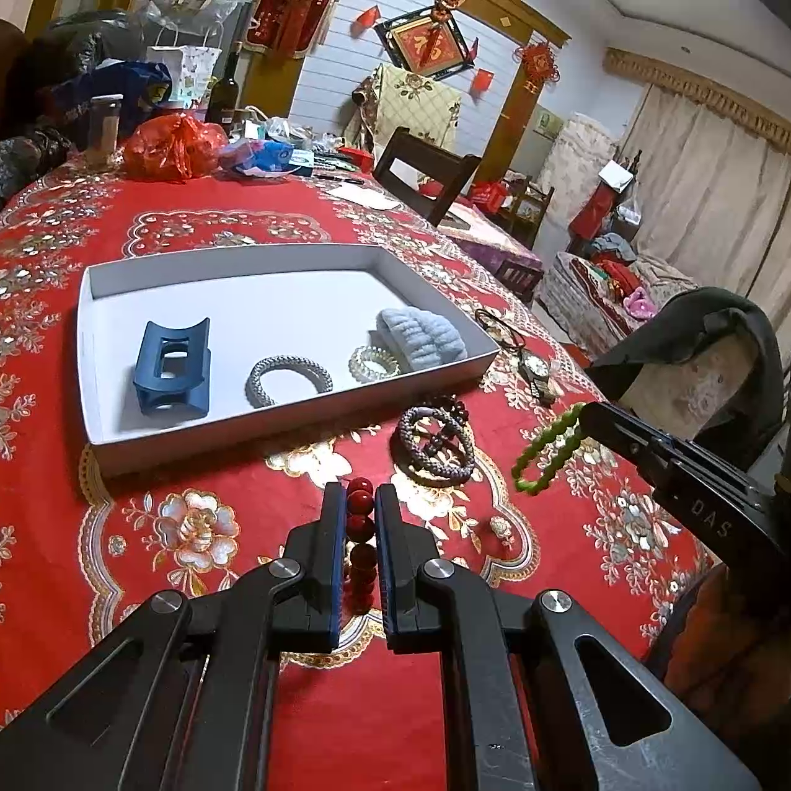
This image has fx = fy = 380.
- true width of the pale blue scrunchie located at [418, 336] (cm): 6.3
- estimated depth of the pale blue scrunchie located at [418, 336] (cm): 30.8
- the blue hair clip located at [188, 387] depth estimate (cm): 21.5
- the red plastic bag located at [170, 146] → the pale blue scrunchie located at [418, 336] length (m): 0.635
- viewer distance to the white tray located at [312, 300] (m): 0.368
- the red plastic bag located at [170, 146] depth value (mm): 536
